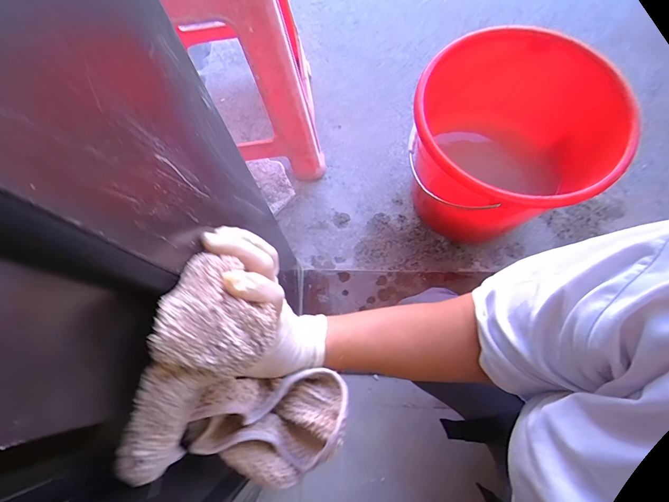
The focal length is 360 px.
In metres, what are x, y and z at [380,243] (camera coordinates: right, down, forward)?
(0.107, -0.017, 0.834)

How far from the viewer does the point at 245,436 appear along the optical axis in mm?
294

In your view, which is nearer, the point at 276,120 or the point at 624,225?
the point at 276,120

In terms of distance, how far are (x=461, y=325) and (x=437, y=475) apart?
1.762 feet

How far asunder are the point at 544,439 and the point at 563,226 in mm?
702

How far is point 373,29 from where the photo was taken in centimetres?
106.0

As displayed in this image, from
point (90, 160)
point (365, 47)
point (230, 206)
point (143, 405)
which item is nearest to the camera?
point (90, 160)

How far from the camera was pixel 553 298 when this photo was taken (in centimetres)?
25.3

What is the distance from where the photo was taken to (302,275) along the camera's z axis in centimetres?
78.3

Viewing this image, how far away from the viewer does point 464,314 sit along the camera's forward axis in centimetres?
34.7

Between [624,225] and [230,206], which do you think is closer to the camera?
[230,206]

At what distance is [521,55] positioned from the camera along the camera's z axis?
64.0cm

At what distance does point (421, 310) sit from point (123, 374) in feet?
0.87

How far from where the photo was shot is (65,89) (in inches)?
5.28

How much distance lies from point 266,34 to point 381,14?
2.287ft

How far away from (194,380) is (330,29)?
110.8 cm

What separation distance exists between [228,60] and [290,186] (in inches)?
17.93

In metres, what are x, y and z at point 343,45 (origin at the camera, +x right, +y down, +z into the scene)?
(0.025, -0.589, 1.020)

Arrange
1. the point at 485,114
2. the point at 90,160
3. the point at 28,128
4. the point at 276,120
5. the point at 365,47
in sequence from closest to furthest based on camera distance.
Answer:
the point at 28,128 → the point at 90,160 → the point at 276,120 → the point at 485,114 → the point at 365,47

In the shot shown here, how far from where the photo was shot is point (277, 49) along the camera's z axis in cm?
57.4

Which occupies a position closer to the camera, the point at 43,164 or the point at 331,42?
the point at 43,164

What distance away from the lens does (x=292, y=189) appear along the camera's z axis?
872 mm

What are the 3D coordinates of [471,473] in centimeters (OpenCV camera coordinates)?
(26.5, 43.0, 69.0)
